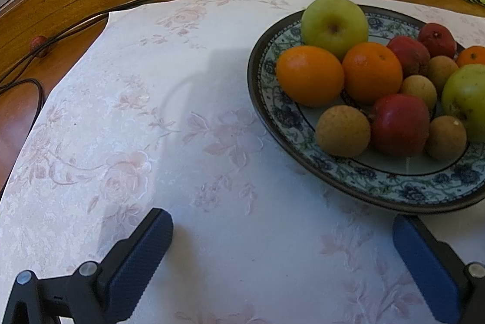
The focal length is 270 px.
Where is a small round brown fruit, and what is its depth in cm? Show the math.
Position in the image: (341, 134)
Edge pixels: (315, 131), (370, 131)
Span in pixels = 370 - 315 = 55 px
Physical span ~ 2.5 cm
Distance from the camera = focal length * physical span / span in pixels = 270 * 2.5 / 55 = 12.3 cm
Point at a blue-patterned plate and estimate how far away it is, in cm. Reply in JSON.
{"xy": [412, 185], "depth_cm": 11.4}
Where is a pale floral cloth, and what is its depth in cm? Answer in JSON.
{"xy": [282, 293], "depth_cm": 9.4}
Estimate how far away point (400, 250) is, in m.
0.096
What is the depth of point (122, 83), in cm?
17.3
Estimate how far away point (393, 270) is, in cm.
9.8
